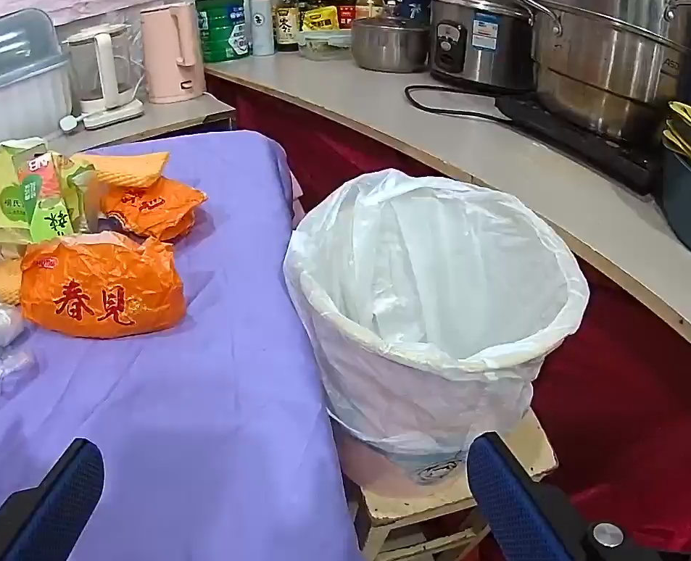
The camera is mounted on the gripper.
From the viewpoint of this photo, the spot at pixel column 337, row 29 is 1.120 meters away.
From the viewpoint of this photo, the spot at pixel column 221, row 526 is 0.219 meters away.
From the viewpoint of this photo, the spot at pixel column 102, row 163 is 0.448 meters away.
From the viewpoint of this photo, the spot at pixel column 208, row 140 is 0.659 meters away.
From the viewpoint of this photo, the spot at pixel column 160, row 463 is 0.244 meters away.
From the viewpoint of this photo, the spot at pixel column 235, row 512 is 0.228 meters away.
